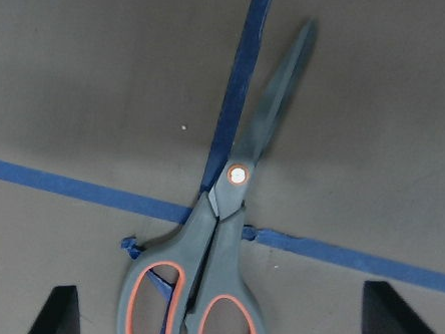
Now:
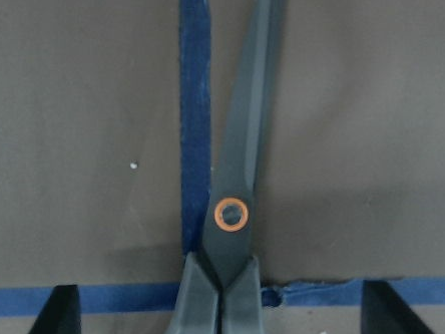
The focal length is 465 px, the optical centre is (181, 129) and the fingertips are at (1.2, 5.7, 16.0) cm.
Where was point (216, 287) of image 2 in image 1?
[215, 218]
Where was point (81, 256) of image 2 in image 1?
[134, 173]
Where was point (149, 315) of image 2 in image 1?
[167, 223]
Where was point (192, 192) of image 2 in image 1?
[217, 153]
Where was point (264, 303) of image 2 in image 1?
[243, 236]
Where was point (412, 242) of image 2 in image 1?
[352, 223]
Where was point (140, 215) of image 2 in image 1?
[179, 159]
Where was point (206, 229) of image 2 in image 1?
[219, 180]
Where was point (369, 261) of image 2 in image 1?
[320, 230]
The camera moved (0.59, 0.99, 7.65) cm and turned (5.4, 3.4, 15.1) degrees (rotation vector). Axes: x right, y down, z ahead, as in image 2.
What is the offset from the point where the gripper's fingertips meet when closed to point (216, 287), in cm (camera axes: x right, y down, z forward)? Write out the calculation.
Match in image 1: (215, 218)
Lens distortion: small
Corrected for the turn = (215, 218) rotated by (-5.4, -3.4, -15.1) degrees = (216, 255)
Parallax in y = 255 - 287 = -32 px
Pixels from centre = 255 - 129 = 126 px
Depth = (focal length * move down - pixels from centre * move ahead) / parallax = (465 * 0.99 - 126 * 7.65) / (-32) = (460.35 - 963.9) / (-32) = -503.55 / (-32) = 15.7 cm
Right of the camera = (x - centre x) * depth / focal length = (216 - 181) * 15.7 / 465 = 1.2 cm
Down from the camera = (y - centre y) * depth / focal length = (287 - 129) * 15.7 / 465 = 5.3 cm
Offset = (right, down, depth) - fingertips = (1.2, 5.3, 15.7) - (1.2, 5.7, 16.0) = (0.0, -0.4, -0.3) cm
Between the fingers? yes
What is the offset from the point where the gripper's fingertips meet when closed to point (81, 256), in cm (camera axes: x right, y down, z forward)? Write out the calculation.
Match in image 1: (134, 173)
Lens distortion: small
Corrected for the turn = (134, 173) rotated by (-5.4, -3.4, -15.1) degrees = (125, 232)
Parallax in x = 125 - 81 = 44 px
Pixels from centre = 125 - 181 = -56 px
Depth = (focal length * move right - pixels from centre * move ahead) / parallax = (465 * 0.59 - (-56) * 7.65) / 44 = (274.35 - (-428.4)) / 44 = 702.75 / 44 = 16.0 cm
Right of the camera = (x - centre x) * depth / focal length = (81 - 181) * 16.0 / 465 = -3.4 cm
Down from the camera = (y - centre y) * depth / focal length = (256 - 129) * 16.0 / 465 = 4.4 cm
Offset = (right, down, depth) - fingertips = (-3.4, 4.4, 16.0) - (1.2, 5.7, 16.0) = (-4.6, -1.3, 0.0) cm
Between the fingers? maybe
